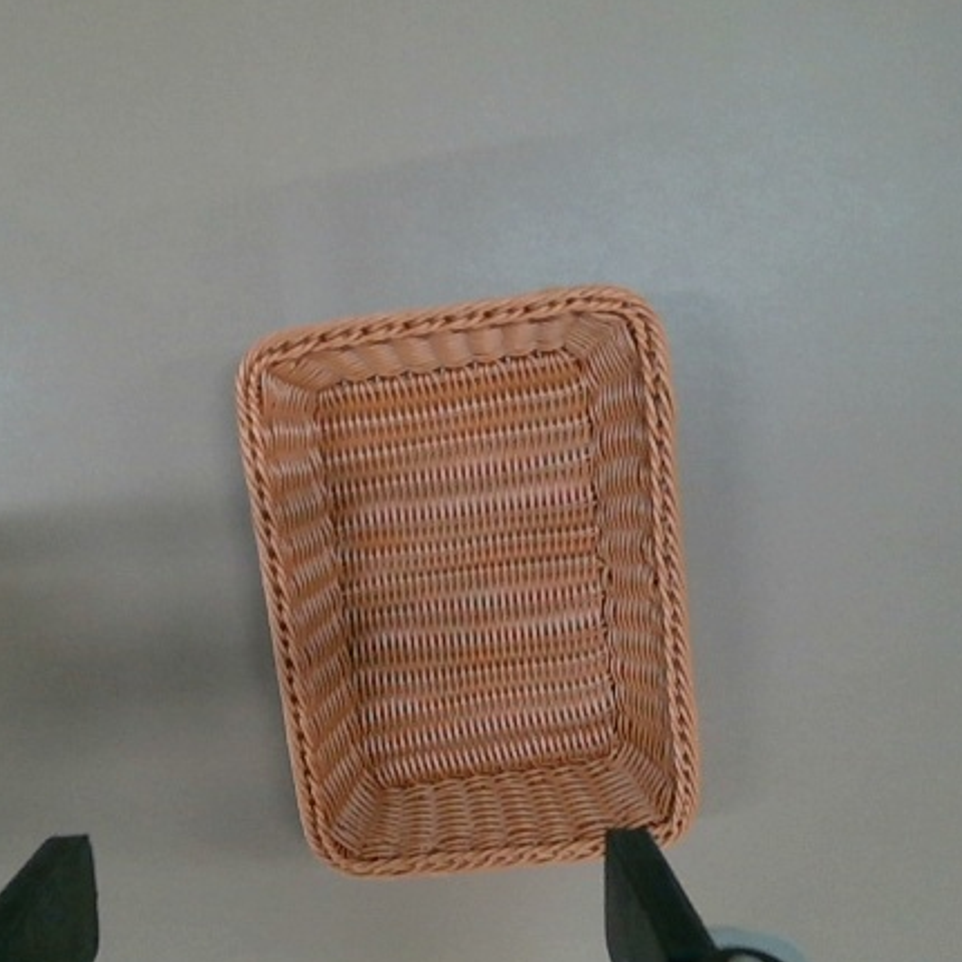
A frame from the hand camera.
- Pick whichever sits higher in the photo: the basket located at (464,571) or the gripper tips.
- the basket located at (464,571)
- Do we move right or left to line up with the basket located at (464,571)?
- right
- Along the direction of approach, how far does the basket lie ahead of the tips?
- 0.397m
